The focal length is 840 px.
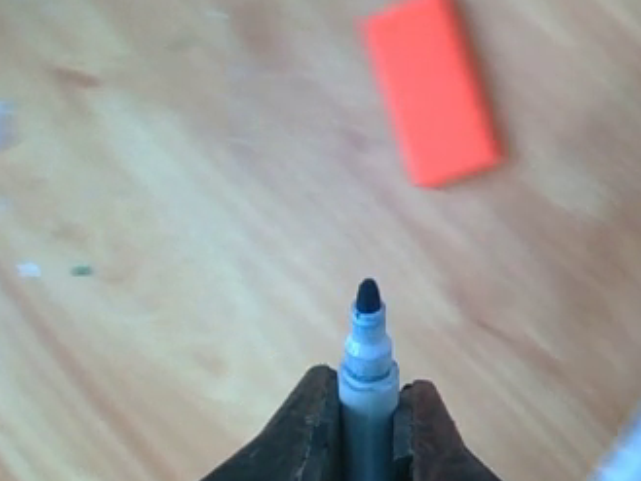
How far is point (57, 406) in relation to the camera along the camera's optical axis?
317mm

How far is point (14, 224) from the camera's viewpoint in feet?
1.051

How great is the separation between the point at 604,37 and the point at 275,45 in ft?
0.331

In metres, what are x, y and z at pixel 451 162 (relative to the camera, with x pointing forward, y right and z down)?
(0.230, 0.036, -0.021)

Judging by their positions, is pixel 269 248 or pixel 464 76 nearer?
pixel 464 76

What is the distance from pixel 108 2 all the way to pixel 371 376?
0.712 ft

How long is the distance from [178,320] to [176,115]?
0.224 ft

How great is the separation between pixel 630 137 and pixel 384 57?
0.071 meters

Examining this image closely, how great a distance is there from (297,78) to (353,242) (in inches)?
2.11

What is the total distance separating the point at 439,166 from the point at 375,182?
0.028 m

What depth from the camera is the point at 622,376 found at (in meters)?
0.223

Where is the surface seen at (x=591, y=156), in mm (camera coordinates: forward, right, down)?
(224, 74, -23)

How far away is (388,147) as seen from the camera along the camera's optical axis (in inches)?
9.89

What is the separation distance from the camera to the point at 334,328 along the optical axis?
26.3 cm

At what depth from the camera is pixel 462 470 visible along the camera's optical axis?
3.75 inches

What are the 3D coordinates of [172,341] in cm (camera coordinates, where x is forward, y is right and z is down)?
(29.2, -5.0, 3.5)

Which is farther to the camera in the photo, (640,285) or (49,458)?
(49,458)

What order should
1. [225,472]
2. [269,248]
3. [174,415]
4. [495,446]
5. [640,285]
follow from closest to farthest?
1. [225,472]
2. [640,285]
3. [495,446]
4. [269,248]
5. [174,415]

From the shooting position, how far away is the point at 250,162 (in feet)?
0.897

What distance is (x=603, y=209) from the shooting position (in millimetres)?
224

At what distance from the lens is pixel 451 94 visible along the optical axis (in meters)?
0.228

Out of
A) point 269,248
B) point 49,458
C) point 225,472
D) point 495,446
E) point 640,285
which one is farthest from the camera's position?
point 49,458

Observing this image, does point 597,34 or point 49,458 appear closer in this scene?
point 597,34
